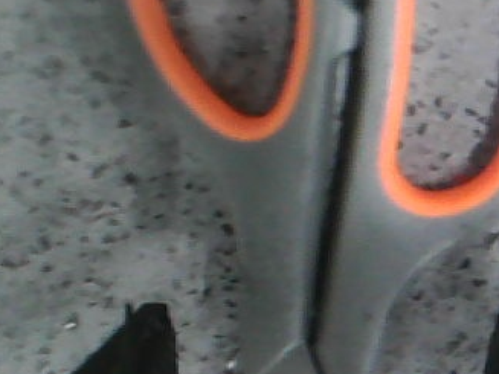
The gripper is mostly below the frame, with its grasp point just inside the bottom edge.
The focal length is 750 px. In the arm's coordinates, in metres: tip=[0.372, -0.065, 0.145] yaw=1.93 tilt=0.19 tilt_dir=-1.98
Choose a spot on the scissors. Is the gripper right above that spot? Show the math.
Scissors: at (330, 246)
Going straight down, the gripper lands at: (343, 310)
Gap right in the image ≈ -0.002 m
Gap up in the image ≈ 0.011 m
Image right, in the arm's axes = (cos(yaw), sin(yaw)) = (cos(1.93), sin(1.93)) = (-0.352, 0.936)
Image up, in the arm's axes = (-sin(yaw), cos(yaw)) = (-0.936, -0.352)
Move = gap right × image right + gap up × image up = -0.002 × (-0.352, 0.936) + 0.011 × (-0.936, -0.352) = (-0.010, -0.006) m
Target = tip + move = (0.372, -0.065) + (-0.010, -0.006) = (0.362, -0.071) m
Distance to move = √((-0.010)² + (-0.006)²) = 0.012 m
Lined up (within 0.02 m)? 0.012 < 0.02, so yes
